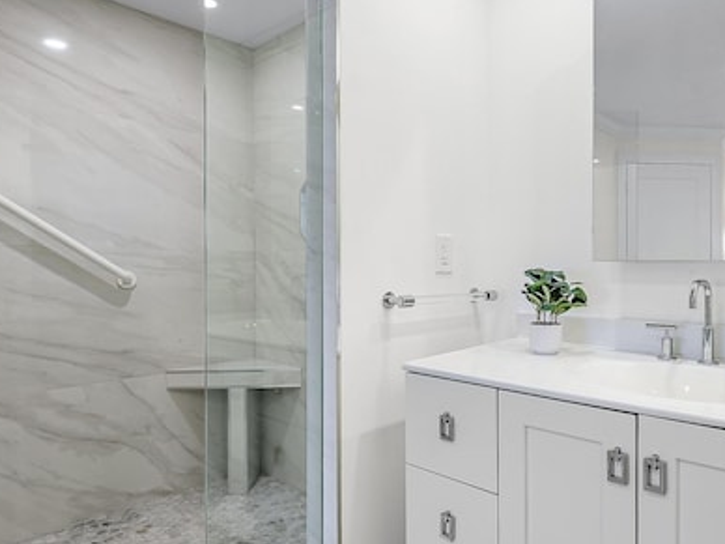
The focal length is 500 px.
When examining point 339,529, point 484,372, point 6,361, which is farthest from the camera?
point 6,361

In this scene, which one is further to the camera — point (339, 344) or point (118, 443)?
point (118, 443)

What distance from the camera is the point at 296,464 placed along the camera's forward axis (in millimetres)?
1427

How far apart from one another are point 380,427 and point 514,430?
0.52 meters

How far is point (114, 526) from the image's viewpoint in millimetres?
2330

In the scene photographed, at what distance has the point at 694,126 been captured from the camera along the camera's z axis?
1270mm

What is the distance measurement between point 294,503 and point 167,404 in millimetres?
1376

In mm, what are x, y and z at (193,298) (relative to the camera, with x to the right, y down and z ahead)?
(-802, 130, 2679)

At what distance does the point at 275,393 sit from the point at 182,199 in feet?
5.04

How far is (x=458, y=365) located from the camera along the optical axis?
1.28 metres

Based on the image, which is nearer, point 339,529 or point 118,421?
point 339,529

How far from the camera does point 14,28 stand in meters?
2.27

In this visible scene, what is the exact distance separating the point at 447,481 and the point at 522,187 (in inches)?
39.5

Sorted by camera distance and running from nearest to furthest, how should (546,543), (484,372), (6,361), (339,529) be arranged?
(546,543)
(484,372)
(339,529)
(6,361)

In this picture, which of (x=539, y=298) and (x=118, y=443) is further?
(x=118, y=443)

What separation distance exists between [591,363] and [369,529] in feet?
2.60

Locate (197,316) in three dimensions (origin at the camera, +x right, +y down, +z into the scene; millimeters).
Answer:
(-780, 222, 2663)

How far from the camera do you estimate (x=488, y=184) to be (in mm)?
1796

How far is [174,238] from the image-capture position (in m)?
2.64

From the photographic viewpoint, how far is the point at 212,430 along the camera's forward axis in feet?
4.55

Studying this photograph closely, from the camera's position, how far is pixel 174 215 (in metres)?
2.63

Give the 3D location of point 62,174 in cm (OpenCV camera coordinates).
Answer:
(-122, -41, 238)

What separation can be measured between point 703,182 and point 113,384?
249cm
